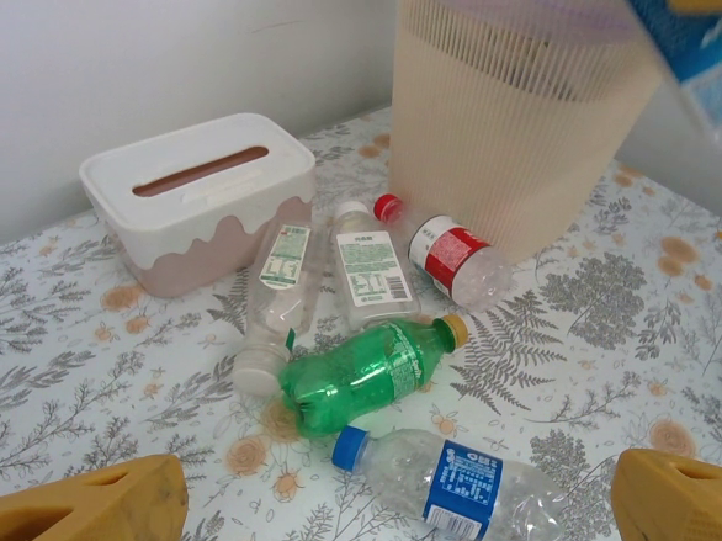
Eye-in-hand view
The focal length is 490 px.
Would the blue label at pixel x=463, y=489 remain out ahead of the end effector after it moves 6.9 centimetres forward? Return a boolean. True
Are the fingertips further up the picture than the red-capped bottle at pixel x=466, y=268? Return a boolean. False.
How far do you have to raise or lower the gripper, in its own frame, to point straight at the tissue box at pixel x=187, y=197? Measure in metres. 0.030 metres down.
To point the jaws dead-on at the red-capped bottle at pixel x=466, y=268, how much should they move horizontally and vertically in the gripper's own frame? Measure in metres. 0.063 metres right; 0.091 metres down.
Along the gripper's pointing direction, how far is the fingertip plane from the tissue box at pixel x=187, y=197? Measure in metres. 0.339 metres.
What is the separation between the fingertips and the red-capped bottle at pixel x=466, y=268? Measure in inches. 13.8 inches.
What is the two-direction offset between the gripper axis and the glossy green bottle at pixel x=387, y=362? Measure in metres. 0.006 metres left; 0.129 metres down.
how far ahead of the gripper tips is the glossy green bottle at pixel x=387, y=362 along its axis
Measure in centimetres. 23.7 centimetres.
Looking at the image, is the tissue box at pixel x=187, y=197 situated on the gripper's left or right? Left.
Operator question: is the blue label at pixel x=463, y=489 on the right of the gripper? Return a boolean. True
